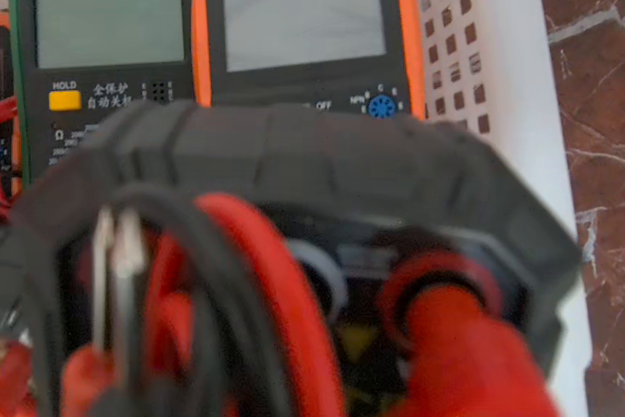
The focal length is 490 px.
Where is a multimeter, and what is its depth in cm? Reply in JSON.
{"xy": [305, 19], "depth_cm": 17.5}
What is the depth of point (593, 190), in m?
0.256
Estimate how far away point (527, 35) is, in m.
0.159
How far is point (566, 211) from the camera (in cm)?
15.7
